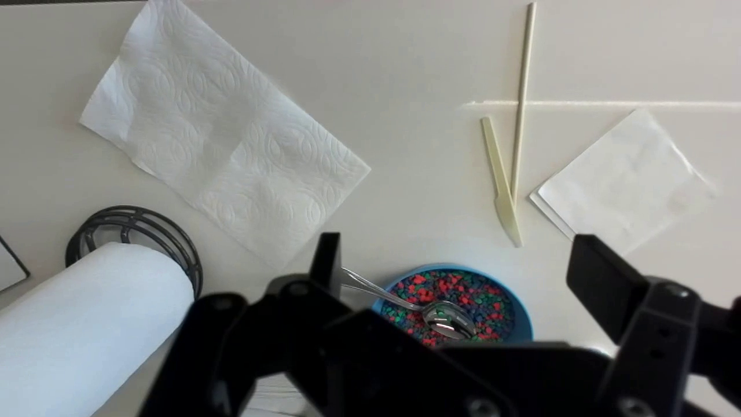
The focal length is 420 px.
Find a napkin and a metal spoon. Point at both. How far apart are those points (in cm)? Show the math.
Napkin: pixel (186, 106), depth ≈ 46.3 cm
Metal spoon: pixel (446, 317), depth ≈ 46.8 cm
Gap across the image ≈ 36.6 cm
Depth gap = 46.8 - 46.3 = 0.5 cm
Straight-line distance = √(gap across the image² + depth gap²) = √(36.6² + 0.5²) = 36.6 cm
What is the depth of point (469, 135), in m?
0.435
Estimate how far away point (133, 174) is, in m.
0.503
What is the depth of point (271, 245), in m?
0.506
